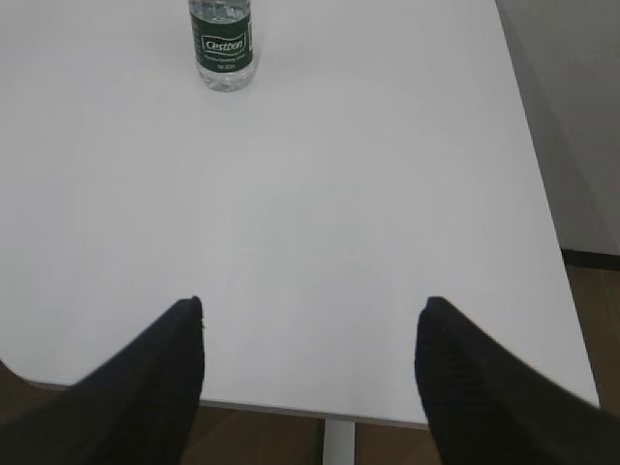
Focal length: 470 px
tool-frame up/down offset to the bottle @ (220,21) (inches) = 2.1 up
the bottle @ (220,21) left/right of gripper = left
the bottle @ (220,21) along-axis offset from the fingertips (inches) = 14.5
